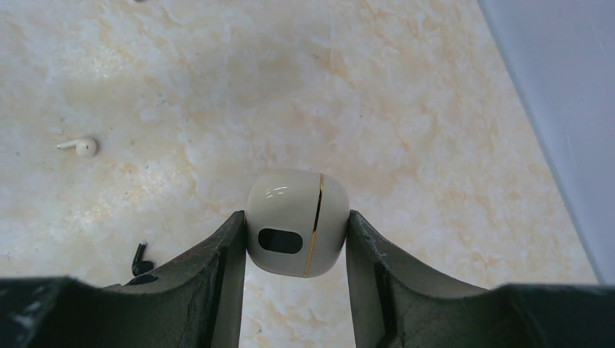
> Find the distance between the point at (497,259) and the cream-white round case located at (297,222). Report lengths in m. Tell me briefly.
About 0.396 meters, straight-line.
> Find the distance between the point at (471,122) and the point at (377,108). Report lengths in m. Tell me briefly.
About 0.142 meters, straight-line.
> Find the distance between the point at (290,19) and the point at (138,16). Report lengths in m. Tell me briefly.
About 0.158 meters, straight-line.
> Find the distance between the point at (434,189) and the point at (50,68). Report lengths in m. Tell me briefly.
About 0.428 meters, straight-line.
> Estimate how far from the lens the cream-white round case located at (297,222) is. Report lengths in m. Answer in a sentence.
I'd say 0.127 meters.
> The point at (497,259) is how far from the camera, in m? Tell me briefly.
Maybe 0.415 meters.
